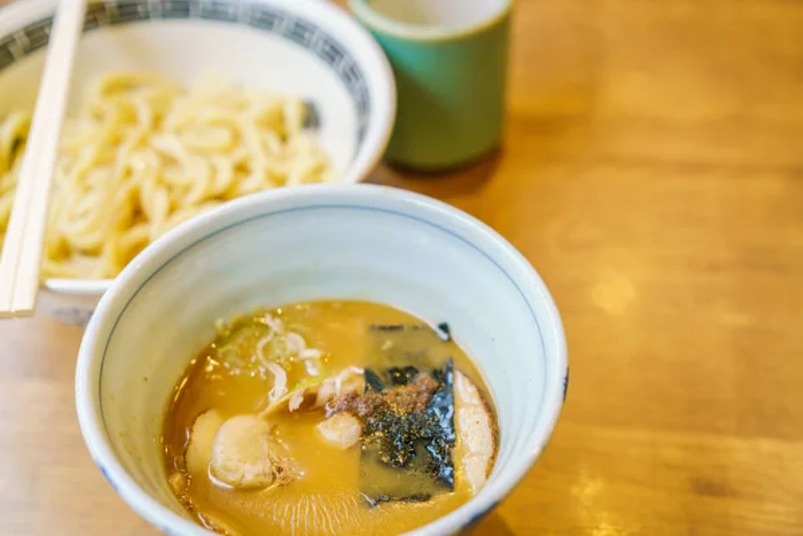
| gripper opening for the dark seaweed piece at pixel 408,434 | 2.8 centimeters |
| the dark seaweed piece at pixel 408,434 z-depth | 36.4 centimeters |
